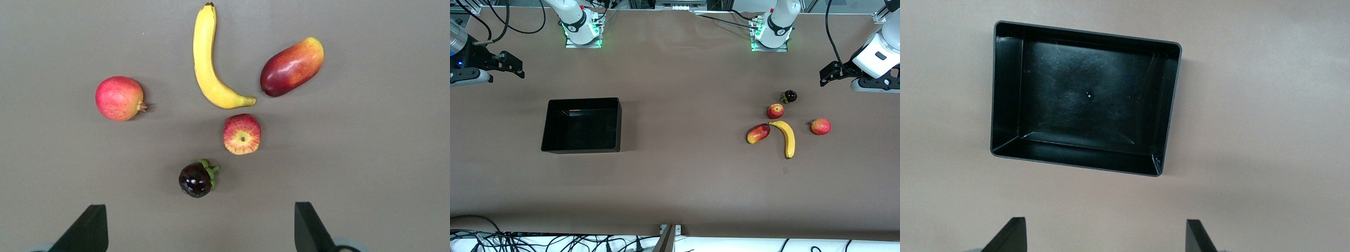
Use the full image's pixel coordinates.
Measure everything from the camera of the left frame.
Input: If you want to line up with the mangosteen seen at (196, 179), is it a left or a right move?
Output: left
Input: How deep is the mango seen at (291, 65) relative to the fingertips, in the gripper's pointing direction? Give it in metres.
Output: about 0.350 m
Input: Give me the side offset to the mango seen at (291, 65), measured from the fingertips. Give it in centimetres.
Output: right 11.8 cm
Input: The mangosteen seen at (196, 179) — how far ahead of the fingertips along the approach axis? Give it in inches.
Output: about 14.6 in
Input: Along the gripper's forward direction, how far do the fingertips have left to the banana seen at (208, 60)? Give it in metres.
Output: about 0.381 m
